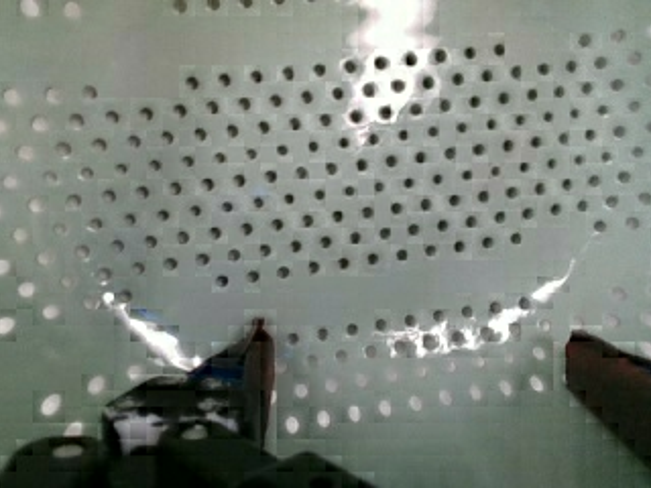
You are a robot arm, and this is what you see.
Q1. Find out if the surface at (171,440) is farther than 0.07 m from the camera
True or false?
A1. true

